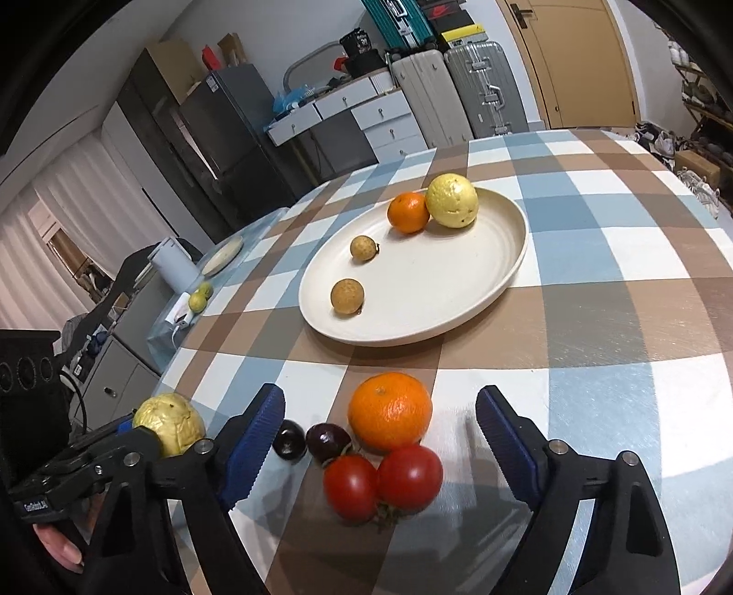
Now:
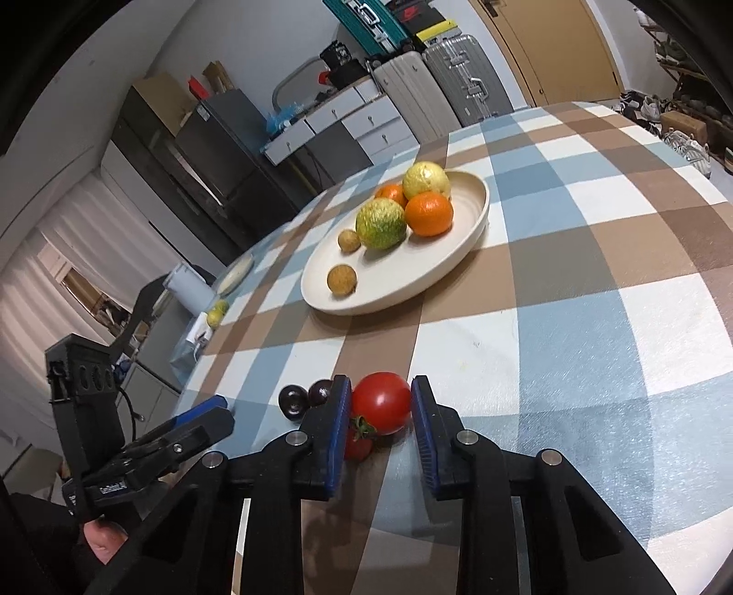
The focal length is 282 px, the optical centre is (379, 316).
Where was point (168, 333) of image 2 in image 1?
[148, 308]
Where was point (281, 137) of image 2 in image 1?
[286, 118]
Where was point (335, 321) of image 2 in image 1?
[335, 345]
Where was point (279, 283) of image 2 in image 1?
[271, 280]
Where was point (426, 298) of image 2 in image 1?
[446, 337]
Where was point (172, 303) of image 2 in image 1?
[155, 277]
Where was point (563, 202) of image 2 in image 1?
[599, 248]
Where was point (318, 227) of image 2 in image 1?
[318, 222]
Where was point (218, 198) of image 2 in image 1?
[215, 173]
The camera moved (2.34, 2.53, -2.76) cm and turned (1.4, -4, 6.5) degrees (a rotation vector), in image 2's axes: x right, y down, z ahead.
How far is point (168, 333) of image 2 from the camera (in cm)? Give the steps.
Same point in image 1: (148, 308)
Lens distortion: too large to triangulate
Depth ≈ 106.3 cm
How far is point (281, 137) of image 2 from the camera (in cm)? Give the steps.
Same point in image 1: (286, 118)
Lens distortion: too large to triangulate
Depth ≈ 157.7 cm
